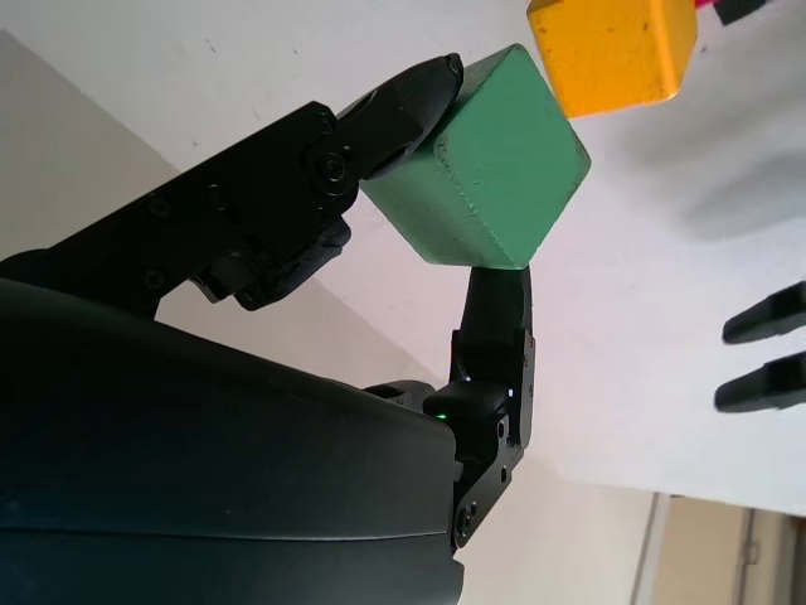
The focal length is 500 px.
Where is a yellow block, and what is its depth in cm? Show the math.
Position in the image: (613, 51)
Edges: (542, 59), (689, 59)
Size in pixels = 689 - 542 = 147 px
True size ~ 5.6 cm
Distance from the camera = focal length * true size / size in pixels = 500 * 5.6 / 147 = 19.0 cm
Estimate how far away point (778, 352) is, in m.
0.40
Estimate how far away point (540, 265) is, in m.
0.45
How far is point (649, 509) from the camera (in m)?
0.85
